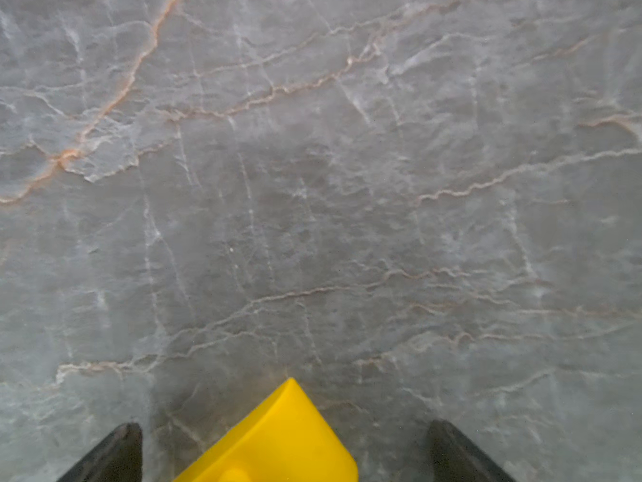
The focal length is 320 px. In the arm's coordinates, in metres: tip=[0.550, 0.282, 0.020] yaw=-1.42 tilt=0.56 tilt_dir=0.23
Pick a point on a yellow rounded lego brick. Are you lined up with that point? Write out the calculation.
Yellow rounded lego brick: at (260, 478)
Going straight down, the gripper lands at: (289, 440)
Gap right in the image ≈ -0.007 m
Gap up in the image ≈ -0.004 m
Image right, in the arm's axes = (cos(yaw), sin(yaw)) = (cos(-1.42), sin(-1.42)) = (0.150, -0.989)
Image up, in the arm's axes = (-sin(yaw), cos(yaw)) = (0.989, 0.150)
Move = gap right * image right + gap up * image up = -0.007 * (0.150, -0.989) + (-0.004) * (0.989, 0.150) = (-0.005, 0.006) m
New position = tip + move = (0.550, 0.282) + (-0.005, 0.006) = (0.545, 0.288) m
Distance to move = sqrt((-0.005)^2 + 0.006^2) = 0.008 m
Lined up (within 0.02 m)? 0.008 < 0.02, so yes
